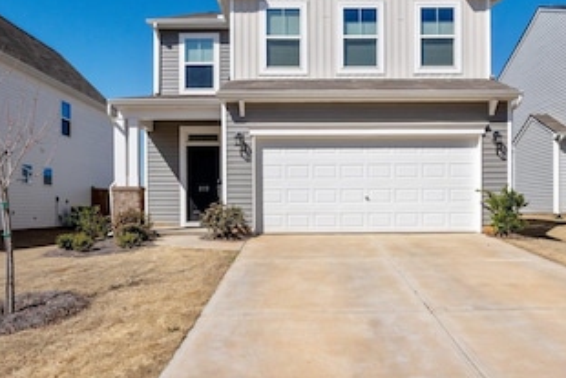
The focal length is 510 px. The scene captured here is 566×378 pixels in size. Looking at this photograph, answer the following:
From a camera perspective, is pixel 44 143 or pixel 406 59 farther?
pixel 44 143

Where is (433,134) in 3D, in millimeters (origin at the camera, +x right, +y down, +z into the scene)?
(3508, -1267, 11730)

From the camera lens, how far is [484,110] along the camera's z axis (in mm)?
11718

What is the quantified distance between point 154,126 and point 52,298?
843 cm

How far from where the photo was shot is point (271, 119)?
39.3ft

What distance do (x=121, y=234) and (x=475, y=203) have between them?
7.92 meters

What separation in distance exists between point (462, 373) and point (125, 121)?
456 inches

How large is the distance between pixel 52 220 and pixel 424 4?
53.2 ft

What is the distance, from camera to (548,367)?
419 cm

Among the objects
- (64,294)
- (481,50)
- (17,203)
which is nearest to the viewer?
(64,294)

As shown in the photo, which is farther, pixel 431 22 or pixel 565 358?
pixel 431 22

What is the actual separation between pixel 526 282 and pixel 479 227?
4781mm

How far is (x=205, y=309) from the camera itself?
6.02 metres

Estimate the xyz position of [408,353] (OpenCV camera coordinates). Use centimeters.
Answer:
(115, 149, 459)

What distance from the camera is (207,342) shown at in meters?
4.98

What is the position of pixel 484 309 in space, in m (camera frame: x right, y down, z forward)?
(2.34, 1.39, 5.79)

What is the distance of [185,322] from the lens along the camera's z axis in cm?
555

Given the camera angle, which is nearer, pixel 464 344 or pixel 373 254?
pixel 464 344

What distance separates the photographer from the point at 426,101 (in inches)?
460

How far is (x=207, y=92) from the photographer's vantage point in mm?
14858

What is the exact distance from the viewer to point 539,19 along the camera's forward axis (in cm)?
2217

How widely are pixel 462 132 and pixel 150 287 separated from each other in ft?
26.3

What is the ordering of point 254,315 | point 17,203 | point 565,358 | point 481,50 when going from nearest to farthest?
point 565,358, point 254,315, point 481,50, point 17,203
